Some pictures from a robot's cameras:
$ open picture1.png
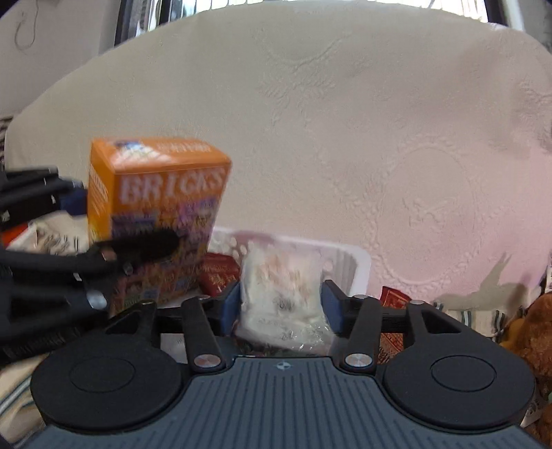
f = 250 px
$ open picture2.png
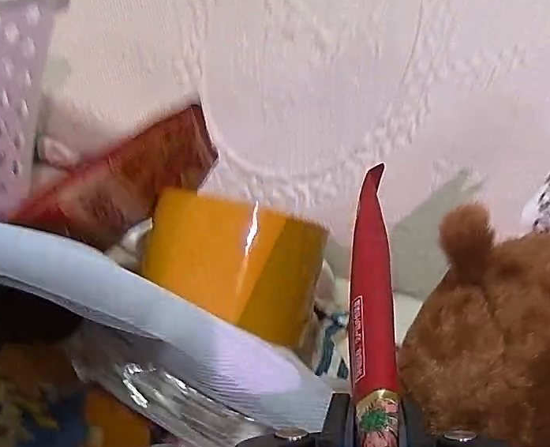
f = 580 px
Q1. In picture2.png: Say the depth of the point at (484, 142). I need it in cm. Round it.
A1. Relative to the camera, the point at (484, 142) sits at a depth of 32 centimetres.

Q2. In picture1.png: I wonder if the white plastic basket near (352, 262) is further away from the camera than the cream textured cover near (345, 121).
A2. No.

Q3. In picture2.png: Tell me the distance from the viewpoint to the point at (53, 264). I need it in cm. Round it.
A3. The depth at the point at (53, 264) is 14 centimetres.

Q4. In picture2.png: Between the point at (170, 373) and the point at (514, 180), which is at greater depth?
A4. Of the point at (170, 373) and the point at (514, 180), the one farther from the camera is the point at (514, 180).

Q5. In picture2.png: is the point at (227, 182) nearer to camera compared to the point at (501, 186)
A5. No.

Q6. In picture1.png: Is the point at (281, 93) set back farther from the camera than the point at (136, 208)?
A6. Yes.

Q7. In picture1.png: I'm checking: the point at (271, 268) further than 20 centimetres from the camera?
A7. No.

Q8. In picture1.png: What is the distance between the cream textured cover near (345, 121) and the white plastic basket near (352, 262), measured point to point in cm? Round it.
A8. The distance separating the cream textured cover near (345, 121) and the white plastic basket near (352, 262) is roughly 19 centimetres.

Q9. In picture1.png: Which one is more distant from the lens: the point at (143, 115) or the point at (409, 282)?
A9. Seen from the camera, of the point at (143, 115) and the point at (409, 282) the further one is the point at (143, 115).

